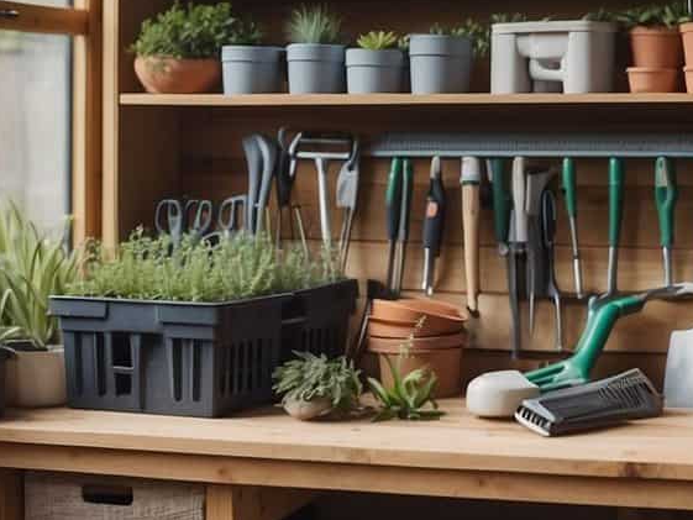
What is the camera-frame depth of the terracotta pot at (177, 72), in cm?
331.2
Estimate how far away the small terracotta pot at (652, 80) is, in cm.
308.8
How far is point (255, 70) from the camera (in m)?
3.295
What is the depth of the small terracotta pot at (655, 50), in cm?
309.0
